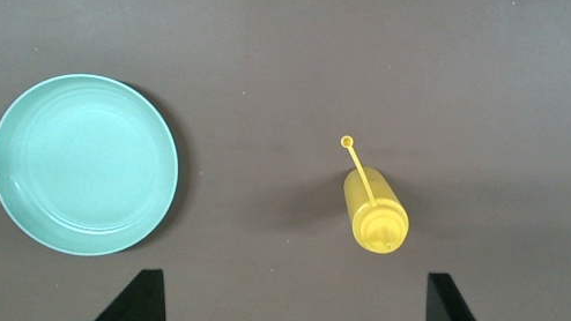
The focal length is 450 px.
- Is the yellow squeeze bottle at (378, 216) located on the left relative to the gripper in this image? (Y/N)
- N.
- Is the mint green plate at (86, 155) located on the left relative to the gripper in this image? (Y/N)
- Y.
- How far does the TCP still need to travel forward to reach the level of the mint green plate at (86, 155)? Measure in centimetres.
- About 33.5 centimetres.
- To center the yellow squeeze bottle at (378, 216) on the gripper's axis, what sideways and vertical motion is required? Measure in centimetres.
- The gripper should go 5.3 centimetres right and 4.3 centimetres down.
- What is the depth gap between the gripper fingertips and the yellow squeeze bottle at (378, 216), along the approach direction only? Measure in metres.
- Still 0.198 metres.
